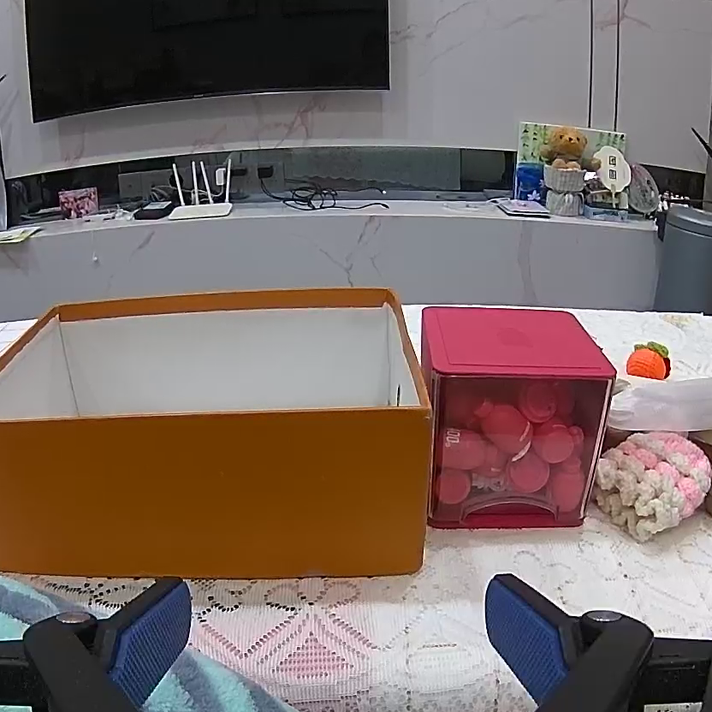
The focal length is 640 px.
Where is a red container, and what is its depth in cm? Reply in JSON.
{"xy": [518, 386], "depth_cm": 37.0}
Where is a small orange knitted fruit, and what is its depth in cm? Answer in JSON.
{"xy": [646, 355], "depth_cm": 57.1}
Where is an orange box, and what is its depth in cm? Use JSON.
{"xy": [228, 432], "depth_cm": 33.0}
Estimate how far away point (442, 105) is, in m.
1.821
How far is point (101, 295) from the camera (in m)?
1.923
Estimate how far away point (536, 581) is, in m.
0.366
